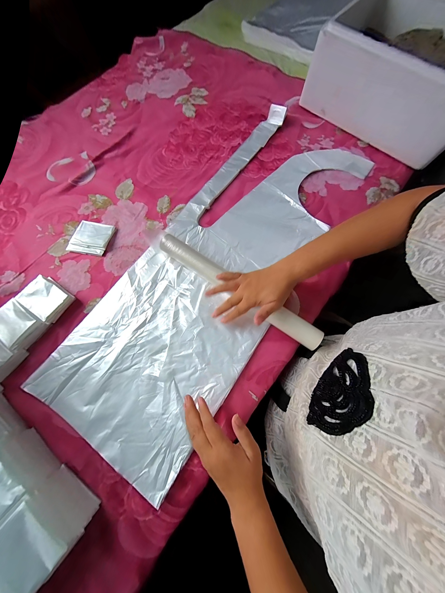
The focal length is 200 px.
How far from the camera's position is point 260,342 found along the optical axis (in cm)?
38.4

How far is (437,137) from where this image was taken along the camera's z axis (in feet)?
1.410

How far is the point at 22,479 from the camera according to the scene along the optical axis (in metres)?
0.273

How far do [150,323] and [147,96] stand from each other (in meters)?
0.688

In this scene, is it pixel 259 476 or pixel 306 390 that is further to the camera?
pixel 306 390

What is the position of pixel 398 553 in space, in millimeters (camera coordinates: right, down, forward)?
(120, 175, 134)

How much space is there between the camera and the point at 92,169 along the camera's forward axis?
0.510 meters

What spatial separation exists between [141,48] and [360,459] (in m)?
1.121

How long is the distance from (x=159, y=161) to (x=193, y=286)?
0.369 meters

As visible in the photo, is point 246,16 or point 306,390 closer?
point 306,390

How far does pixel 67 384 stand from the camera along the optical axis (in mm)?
357

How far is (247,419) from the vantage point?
349mm

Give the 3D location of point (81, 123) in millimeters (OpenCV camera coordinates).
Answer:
(-400, -492, 559)

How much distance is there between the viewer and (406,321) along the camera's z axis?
236mm

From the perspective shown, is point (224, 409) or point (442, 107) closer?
point (224, 409)

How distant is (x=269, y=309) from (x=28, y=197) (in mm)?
640

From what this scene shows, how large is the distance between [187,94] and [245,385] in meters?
0.810

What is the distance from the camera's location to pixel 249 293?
13.36 inches

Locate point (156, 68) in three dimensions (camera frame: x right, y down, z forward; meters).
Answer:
(-0.207, -0.722, 0.621)

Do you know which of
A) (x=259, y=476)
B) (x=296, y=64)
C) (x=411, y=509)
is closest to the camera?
(x=411, y=509)

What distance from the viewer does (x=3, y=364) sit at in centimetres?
35.2

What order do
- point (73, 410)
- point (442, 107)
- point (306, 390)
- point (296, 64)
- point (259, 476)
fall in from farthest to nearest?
point (296, 64) > point (442, 107) > point (73, 410) > point (306, 390) > point (259, 476)

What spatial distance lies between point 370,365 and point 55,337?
1.692 feet
